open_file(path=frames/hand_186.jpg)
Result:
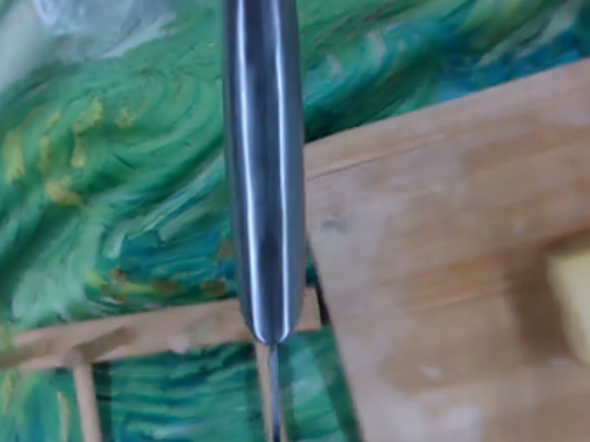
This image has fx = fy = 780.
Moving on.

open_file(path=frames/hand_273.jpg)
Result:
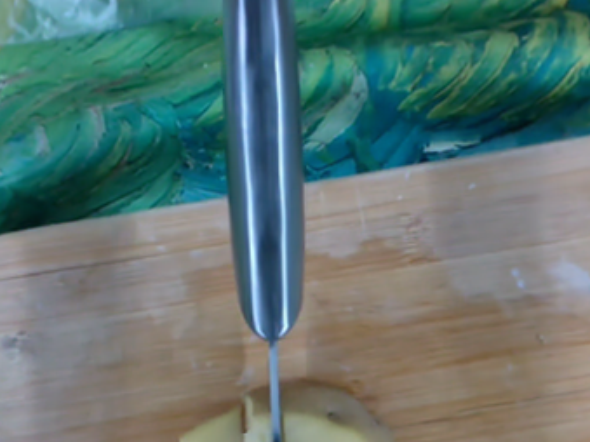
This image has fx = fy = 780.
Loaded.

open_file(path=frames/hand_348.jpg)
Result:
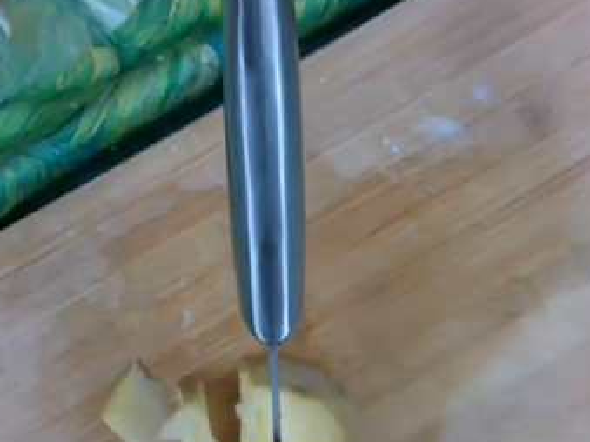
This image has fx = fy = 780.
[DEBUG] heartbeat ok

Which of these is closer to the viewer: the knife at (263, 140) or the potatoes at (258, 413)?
the knife

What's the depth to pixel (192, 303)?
31.5 cm

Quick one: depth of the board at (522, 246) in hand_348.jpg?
31.4 cm

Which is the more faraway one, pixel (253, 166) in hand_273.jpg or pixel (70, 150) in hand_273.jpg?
pixel (70, 150) in hand_273.jpg

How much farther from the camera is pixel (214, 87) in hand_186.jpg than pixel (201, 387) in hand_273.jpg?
13.9 cm

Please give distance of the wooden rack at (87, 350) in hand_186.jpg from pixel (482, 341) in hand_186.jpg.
19.9 cm

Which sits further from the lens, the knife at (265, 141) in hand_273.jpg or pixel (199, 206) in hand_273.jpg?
pixel (199, 206) in hand_273.jpg

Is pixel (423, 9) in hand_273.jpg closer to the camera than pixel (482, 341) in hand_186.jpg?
yes

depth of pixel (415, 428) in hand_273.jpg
27.3 cm

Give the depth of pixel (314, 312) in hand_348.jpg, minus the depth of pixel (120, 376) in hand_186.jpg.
-9.9 cm

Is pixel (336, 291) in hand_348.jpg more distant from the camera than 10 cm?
yes

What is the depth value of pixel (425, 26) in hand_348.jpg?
31.6 cm

